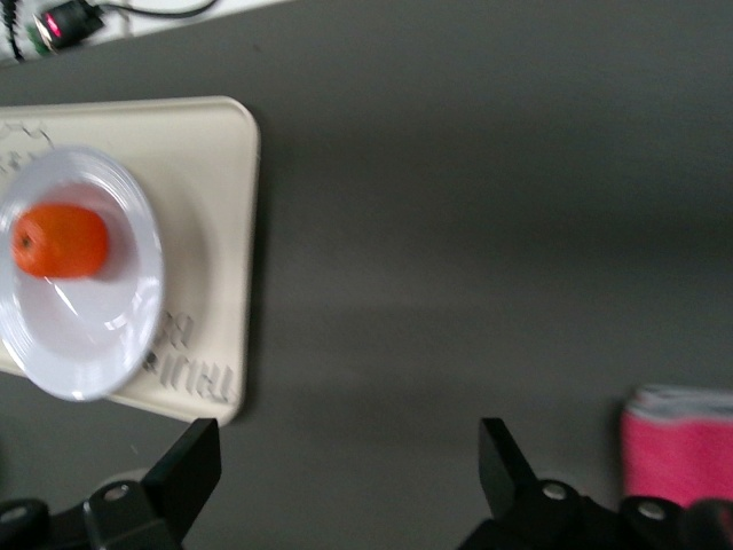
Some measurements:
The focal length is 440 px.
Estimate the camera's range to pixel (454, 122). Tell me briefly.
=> Pixel (454, 122) sits about 301 mm away.
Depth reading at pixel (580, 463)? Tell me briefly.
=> I'd say 276 mm.
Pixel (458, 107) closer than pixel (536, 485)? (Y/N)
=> N.
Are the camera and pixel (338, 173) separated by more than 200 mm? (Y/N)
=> Y.
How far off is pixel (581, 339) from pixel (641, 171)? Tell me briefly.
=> Estimated: 107 mm.
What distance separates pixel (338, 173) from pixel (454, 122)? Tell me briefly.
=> The distance is about 91 mm.
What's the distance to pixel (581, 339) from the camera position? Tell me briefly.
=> Roughly 274 mm from the viewpoint.
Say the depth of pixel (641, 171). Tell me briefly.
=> Somewhere near 262 mm.
